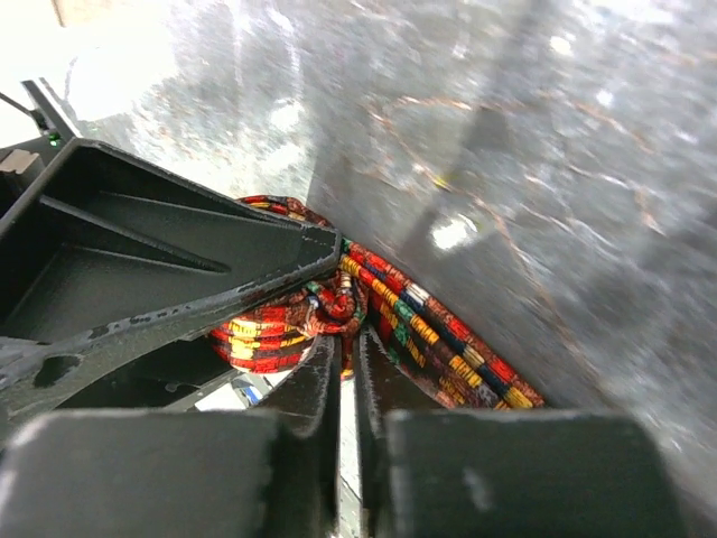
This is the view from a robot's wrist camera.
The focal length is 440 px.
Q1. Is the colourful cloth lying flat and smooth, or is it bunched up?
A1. It is bunched up and folded.

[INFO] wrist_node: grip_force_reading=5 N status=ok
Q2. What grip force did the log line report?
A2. The log line reported a grip force of 5 N.

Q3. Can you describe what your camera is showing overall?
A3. A brightly patterned piece of cloth in red, yellow, green and black lies bunched up over a shiny grey surface. A black, angular mechanical part reaches in from the left and touches the cloth, and my dark gripper jaws are at the bottom of the view. The grey surface has bright reflections and faint brownish vein-like lines.

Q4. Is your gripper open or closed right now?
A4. Nearly closed

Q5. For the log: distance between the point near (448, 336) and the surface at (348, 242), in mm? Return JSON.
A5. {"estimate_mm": 44}

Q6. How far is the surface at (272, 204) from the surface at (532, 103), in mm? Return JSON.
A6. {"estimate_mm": 91}

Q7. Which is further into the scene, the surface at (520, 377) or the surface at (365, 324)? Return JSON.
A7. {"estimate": "surface at (365, 324)"}

